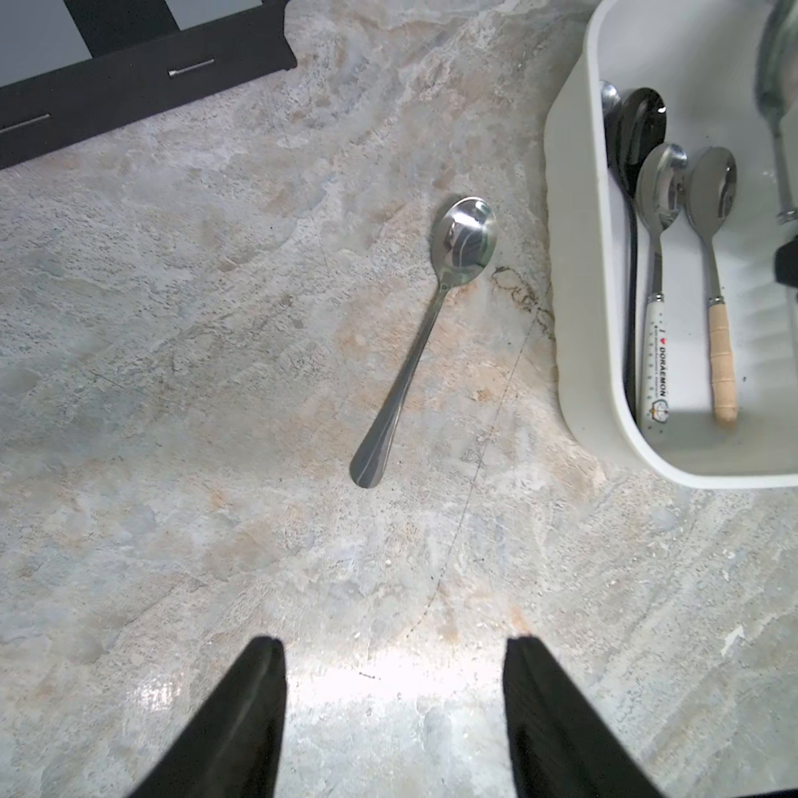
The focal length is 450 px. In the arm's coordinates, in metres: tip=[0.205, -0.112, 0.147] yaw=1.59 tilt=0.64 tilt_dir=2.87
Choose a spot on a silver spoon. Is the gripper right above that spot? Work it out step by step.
Silver spoon: pixel (711, 181)
Spot straight below the gripper: (337, 549)
Error right in the image ≈ 0.237 m
Error up in the image ≈ 0.211 m
Image right, in the arm's axes = (cos(yaw), sin(yaw)) = (cos(1.59), sin(1.59)) = (-0.019, 1.000)
Image up, in the arm's axes = (-sin(yaw), cos(yaw)) = (-1.000, -0.019)
Move = error right × image right + error up × image up = 0.237 × (-0.019, 1.000) + 0.211 × (-1.000, -0.019) = (-0.216, 0.233) m
New position = tip + move = (0.205, -0.112) + (-0.216, 0.233) = (-0.011, 0.121) m
Distance to move = √((-0.216)² + 0.233²) = 0.318 m
Lined up (within 0.02 m)? 0.318 ≥ 0.02, so no
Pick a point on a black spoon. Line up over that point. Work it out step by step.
Black spoon: pixel (636, 123)
Spot straight below the gripper: (337, 549)
Error right in the image ≈ 0.181 m
Error up in the image ≈ 0.240 m
Image right, in the arm's axes = (cos(yaw), sin(yaw)) = (cos(1.59), sin(1.59)) = (-0.019, 1.000)
Image up, in the arm's axes = (-sin(yaw), cos(yaw)) = (-1.000, -0.019)
Move = error right × image right + error up × image up = 0.181 × (-0.019, 1.000) + 0.240 × (-1.000, -0.019) = (-0.243, 0.176) m
New position = tip + move = (0.205, -0.112) + (-0.243, 0.176) = (-0.038, 0.064) m
Distance to move = √((-0.243)² + 0.176²) = 0.300 m
Already lined up (within 0.02 m)? 0.300 ≥ 0.02, so no
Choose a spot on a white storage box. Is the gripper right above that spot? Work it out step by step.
White storage box: pixel (679, 48)
Spot straight below the gripper: (337, 549)
Error right in the image ≈ 0.194 m
Error up in the image ≈ 0.269 m
Image right, in the arm's axes = (cos(yaw), sin(yaw)) = (cos(1.59), sin(1.59)) = (-0.019, 1.000)
Image up, in the arm's axes = (-sin(yaw), cos(yaw)) = (-1.000, -0.019)
Move = error right × image right + error up × image up = 0.194 × (-0.019, 1.000) + 0.269 × (-1.000, -0.019) = (-0.273, 0.189) m
New position = tip + move = (0.205, -0.112) + (-0.273, 0.189) = (-0.068, 0.077) m
Distance to move = √((-0.273)² + 0.189²) = 0.332 m
Lined up (within 0.02 m)? 0.332 ≥ 0.02, so no
